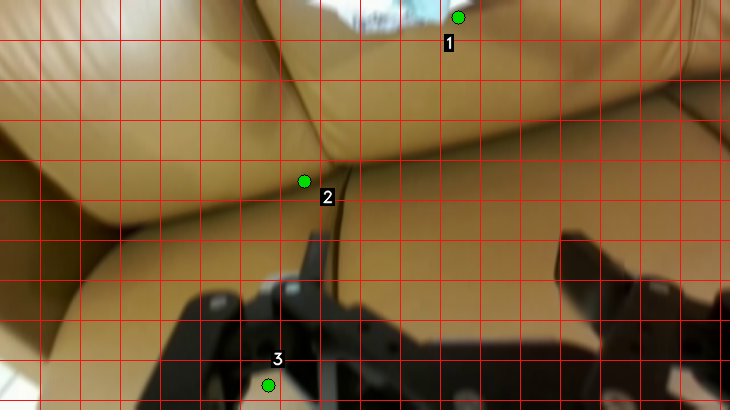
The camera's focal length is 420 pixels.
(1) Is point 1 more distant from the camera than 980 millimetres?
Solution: no
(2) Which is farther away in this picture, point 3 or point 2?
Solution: point 2
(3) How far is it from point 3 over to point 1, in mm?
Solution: 582 millimetres
